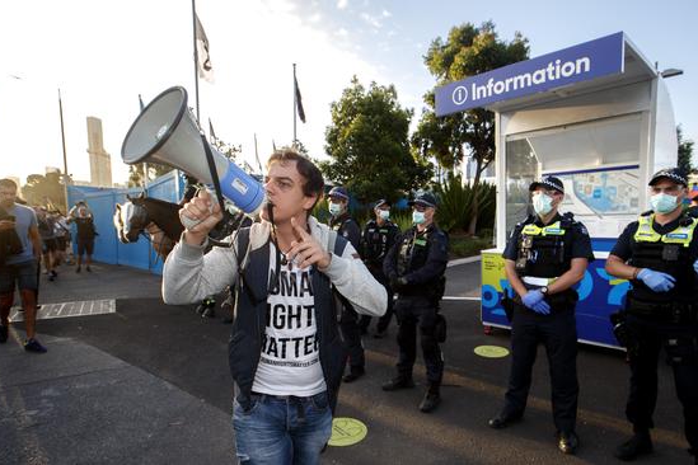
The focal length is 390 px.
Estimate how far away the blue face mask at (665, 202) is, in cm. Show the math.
Edges: (650, 204), (678, 204)
Physical size ≈ 20.0 cm
Apparent size = 678 - 650 = 28 px
Distance from the camera = focal length · physical size / apparent size = 390 · 20.0 / 28 = 278.6 cm
